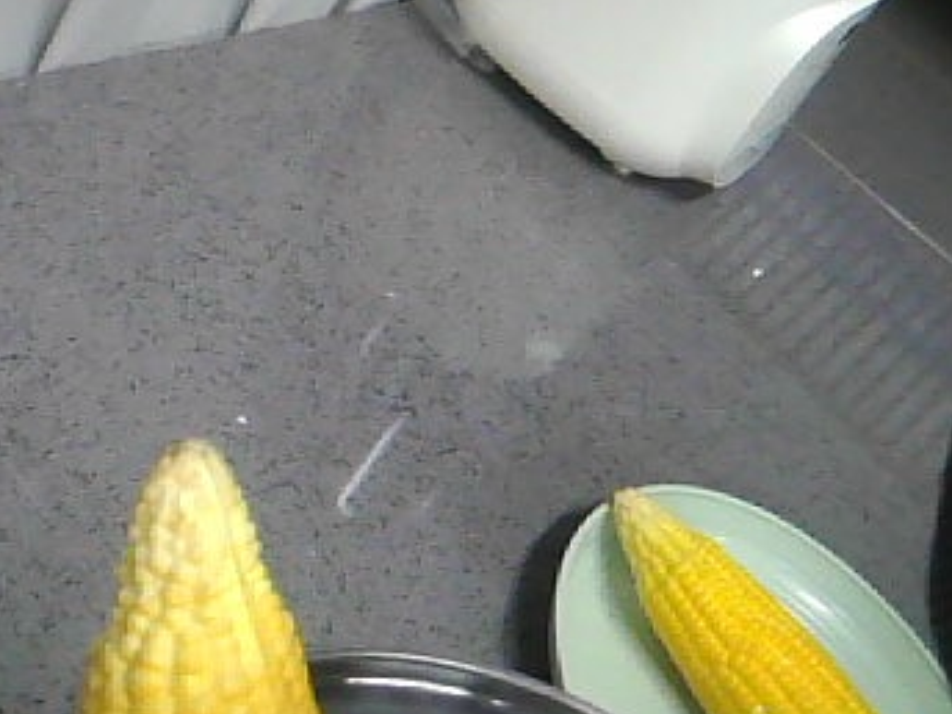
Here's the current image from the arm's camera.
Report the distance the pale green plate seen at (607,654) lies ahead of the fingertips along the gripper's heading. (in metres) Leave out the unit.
0.297
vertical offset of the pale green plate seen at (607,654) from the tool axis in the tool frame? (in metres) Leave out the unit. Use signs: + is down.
0.269
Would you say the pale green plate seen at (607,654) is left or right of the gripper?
right
